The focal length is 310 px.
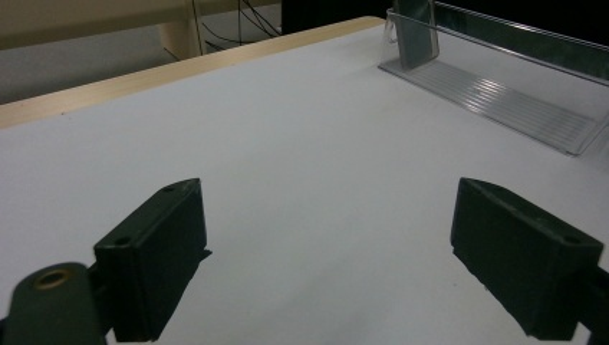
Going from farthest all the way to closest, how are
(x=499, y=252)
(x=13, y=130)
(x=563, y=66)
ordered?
(x=563, y=66), (x=13, y=130), (x=499, y=252)

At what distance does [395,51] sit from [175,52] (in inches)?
73.34

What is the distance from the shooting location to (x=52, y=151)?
10.61 inches

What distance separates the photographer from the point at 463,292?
0.655 feet

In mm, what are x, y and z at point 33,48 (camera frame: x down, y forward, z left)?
(-777, 1932, 1690)

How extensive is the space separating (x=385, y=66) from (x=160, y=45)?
2136 mm

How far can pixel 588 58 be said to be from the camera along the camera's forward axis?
0.311 metres

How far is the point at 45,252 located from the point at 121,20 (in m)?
1.559

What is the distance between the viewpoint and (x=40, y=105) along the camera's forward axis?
347mm

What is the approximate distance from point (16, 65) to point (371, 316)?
2.399 m

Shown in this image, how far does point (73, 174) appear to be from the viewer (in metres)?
0.251

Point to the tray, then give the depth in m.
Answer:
(504, 94), 0.372 m

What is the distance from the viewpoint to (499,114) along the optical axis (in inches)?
14.11

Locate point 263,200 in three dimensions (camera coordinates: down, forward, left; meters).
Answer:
(0.022, 0.246, 0.032)

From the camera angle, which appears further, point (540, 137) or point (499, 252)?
point (540, 137)

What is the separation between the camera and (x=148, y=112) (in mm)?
324

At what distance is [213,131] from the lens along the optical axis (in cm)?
30.8

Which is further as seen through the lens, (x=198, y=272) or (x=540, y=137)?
(x=540, y=137)
